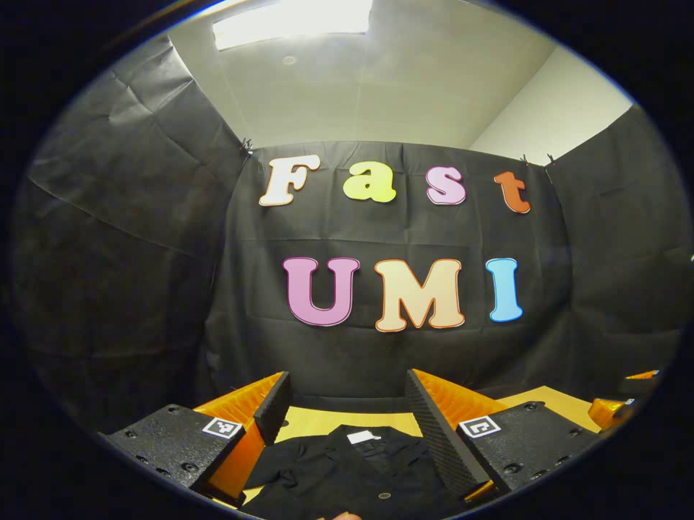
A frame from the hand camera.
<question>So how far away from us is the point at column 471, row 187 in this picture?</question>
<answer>Maybe 87.5 centimetres.</answer>
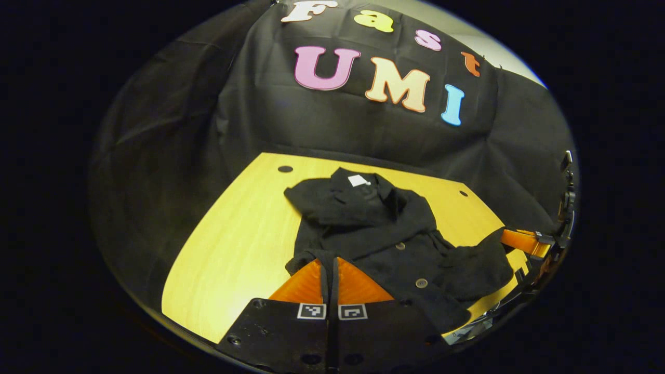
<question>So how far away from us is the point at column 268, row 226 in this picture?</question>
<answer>Maybe 29.6 centimetres.</answer>
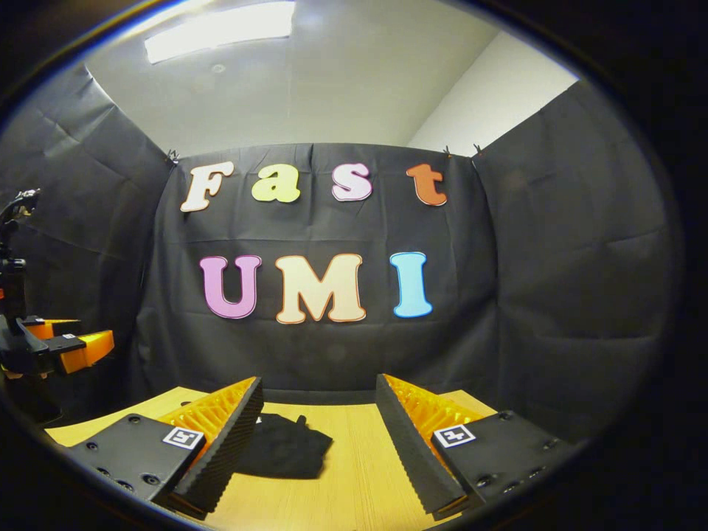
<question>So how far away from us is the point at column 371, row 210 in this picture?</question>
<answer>Maybe 107.3 centimetres.</answer>
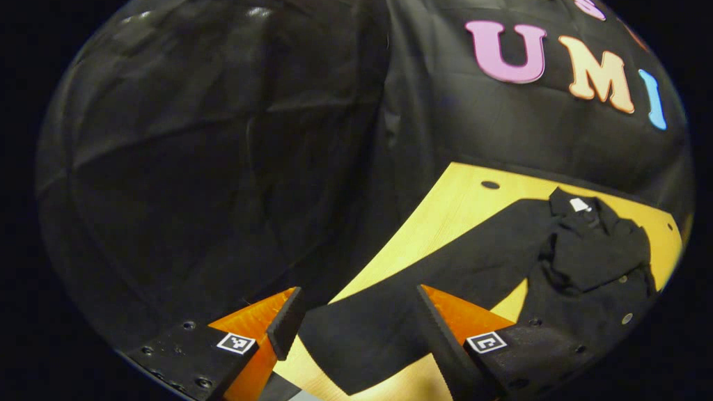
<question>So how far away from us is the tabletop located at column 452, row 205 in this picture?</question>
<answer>Maybe 40.4 centimetres.</answer>
